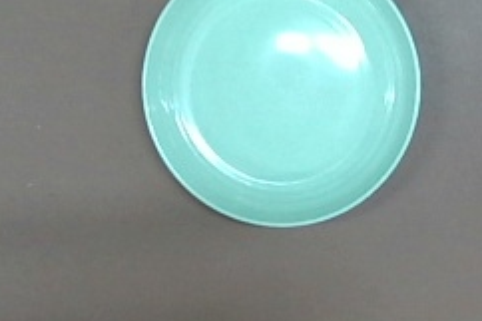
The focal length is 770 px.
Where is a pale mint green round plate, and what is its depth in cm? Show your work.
Pixel: (281, 76)
Edge pixels: (144, 85), (419, 85)
Span in the image = 419 - 144 = 275 px
Real span ≈ 19.6 cm
Depth = focal length * real span / span in the image = 770 * 19.6 / 275 = 54.9 cm
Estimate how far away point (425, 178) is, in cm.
57.7
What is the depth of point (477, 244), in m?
0.583
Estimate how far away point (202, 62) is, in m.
0.564
